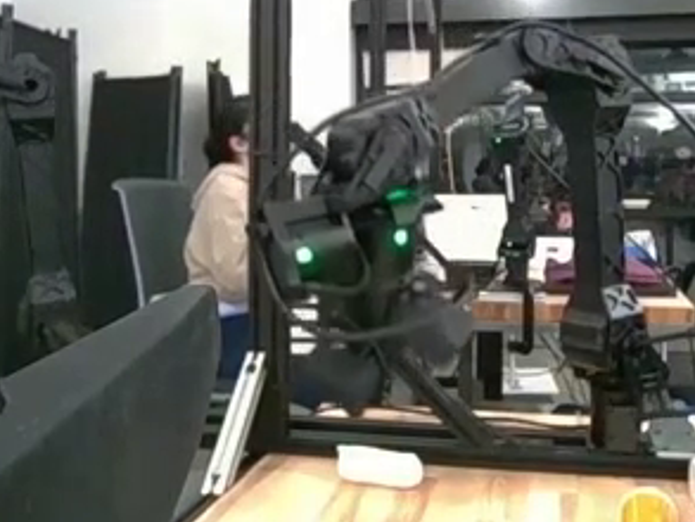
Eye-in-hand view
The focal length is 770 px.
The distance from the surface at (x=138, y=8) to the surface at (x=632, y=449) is 336.4 centimeters.
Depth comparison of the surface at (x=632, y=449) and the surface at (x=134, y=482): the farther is the surface at (x=632, y=449).
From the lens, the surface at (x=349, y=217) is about 59.9 centimeters away.
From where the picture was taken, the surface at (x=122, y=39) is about 360.1 centimeters away.
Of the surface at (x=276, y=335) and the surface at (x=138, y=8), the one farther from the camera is the surface at (x=138, y=8).
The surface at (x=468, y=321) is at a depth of 66.0 centimeters.
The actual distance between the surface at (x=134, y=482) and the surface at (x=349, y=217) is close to 51.4 centimeters.
